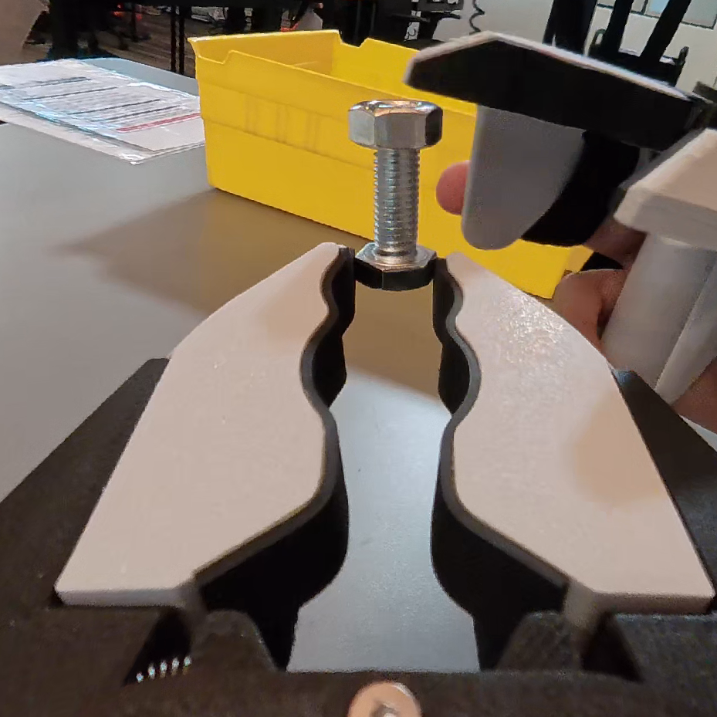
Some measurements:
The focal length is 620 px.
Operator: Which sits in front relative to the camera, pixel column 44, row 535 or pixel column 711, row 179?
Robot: Pixel column 44, row 535
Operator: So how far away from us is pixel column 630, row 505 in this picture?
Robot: 0.072 metres
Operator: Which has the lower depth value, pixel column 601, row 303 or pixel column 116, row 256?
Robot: Pixel column 601, row 303
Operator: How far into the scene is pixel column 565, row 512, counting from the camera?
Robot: 0.072 metres
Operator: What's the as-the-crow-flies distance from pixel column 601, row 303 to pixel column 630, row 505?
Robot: 0.124 metres
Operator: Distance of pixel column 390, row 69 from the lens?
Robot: 0.541 metres
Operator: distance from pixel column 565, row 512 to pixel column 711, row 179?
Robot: 0.061 metres
